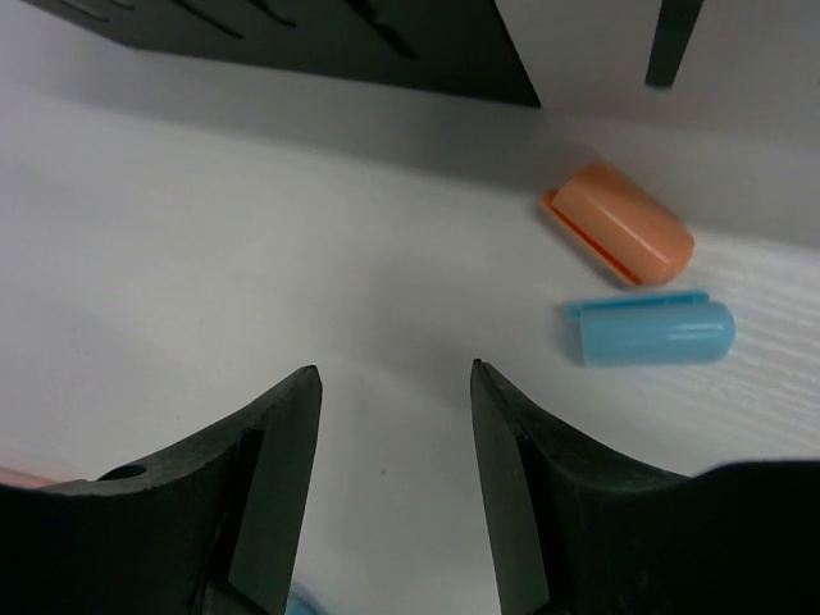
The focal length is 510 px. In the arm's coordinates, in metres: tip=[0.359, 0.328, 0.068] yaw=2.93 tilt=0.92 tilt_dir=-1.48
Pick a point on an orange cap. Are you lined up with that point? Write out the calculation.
Orange cap: pixel (622, 224)
Spot straight below the gripper: (437, 362)
Error right in the image ≈ 0.062 m
Error up in the image ≈ 0.043 m
Image right, in the arm's axes = (cos(yaw), sin(yaw)) = (cos(2.93), sin(2.93)) = (-0.978, 0.210)
Image up, in the arm's axes = (-sin(yaw), cos(yaw)) = (-0.210, -0.978)
Move = error right · image right + error up · image up = 0.062 · (-0.978, 0.210) + 0.043 · (-0.210, -0.978) = (-0.070, -0.029) m
Target = tip + move = (0.359, 0.328) + (-0.070, -0.029) = (0.289, 0.299) m
Length of the move = √((-0.070)² + (-0.029)²) = 0.076 m
Lined up (within 0.02 m)? 0.076 ≥ 0.02, so no
